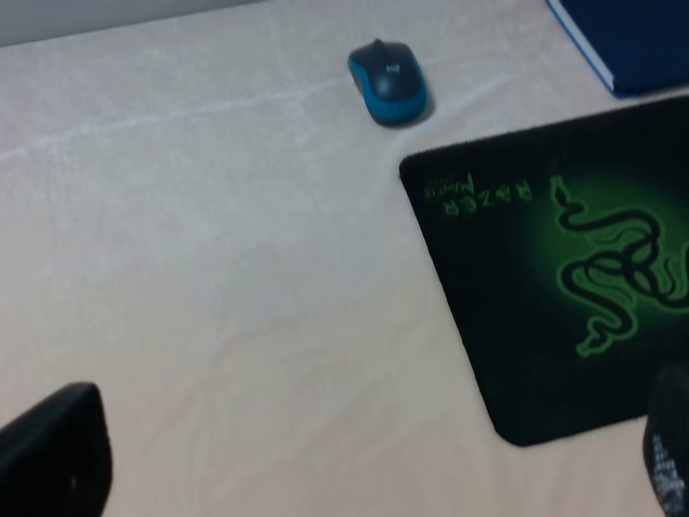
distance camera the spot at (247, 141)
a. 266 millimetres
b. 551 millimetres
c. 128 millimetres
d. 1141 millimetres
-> b
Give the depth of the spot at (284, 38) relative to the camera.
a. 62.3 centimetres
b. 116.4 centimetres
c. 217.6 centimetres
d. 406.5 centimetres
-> a
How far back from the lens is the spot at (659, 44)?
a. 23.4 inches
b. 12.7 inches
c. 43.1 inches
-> a
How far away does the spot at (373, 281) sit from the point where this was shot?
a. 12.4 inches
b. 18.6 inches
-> b
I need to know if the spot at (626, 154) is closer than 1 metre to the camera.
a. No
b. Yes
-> b
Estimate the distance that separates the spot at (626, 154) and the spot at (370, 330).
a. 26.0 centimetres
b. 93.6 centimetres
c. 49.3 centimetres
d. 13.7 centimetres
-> a
